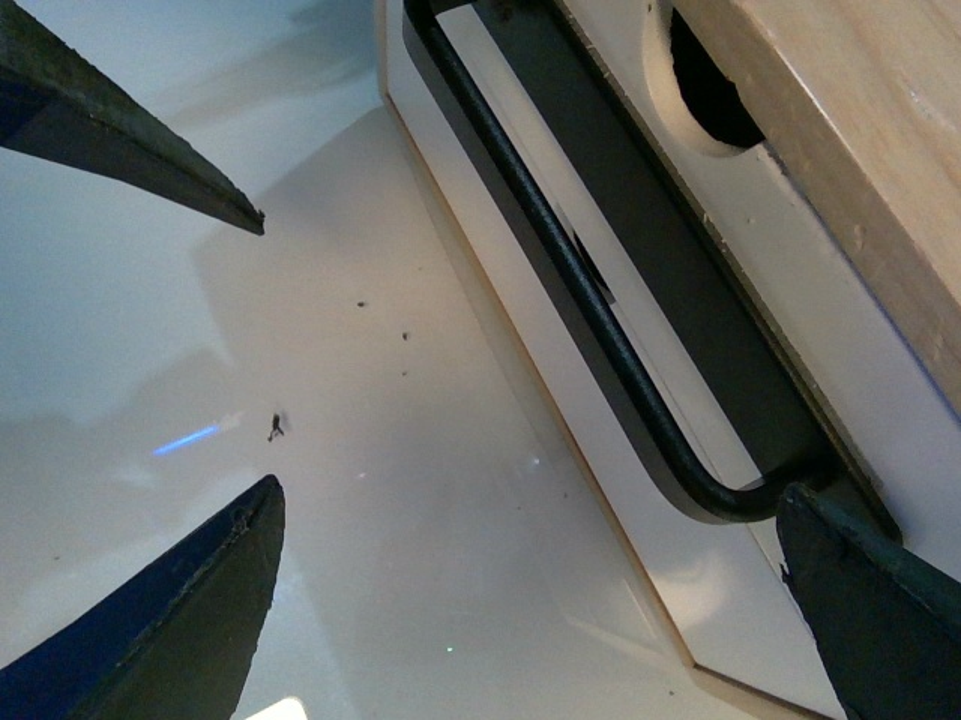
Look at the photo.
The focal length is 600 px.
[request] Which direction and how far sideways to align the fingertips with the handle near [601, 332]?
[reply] 19 mm to the right
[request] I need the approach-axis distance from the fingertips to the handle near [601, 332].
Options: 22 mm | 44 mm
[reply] 44 mm
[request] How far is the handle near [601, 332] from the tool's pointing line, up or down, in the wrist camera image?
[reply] 9 mm up
